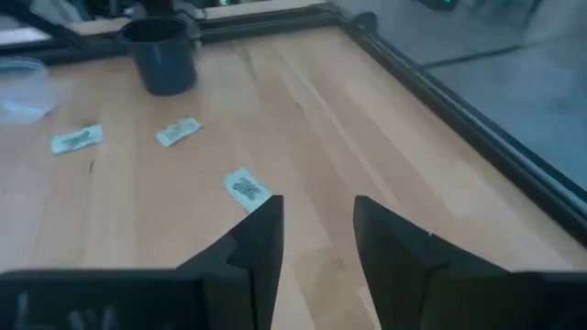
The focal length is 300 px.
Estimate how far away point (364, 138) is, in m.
0.42
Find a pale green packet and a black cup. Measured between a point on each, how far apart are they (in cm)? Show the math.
Pale green packet: at (248, 191), depth ≈ 35.0 cm
Black cup: at (168, 59), depth ≈ 43.2 cm
Difference across the image ≈ 22.5 cm
Depth difference = 43.2 − 35.0 = 8.2 cm
Total distance = √(difference across the image² + depth difference²) = √(22.5² + 8.2²) = 23.9 cm
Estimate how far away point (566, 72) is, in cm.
243.5
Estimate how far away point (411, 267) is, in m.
0.07
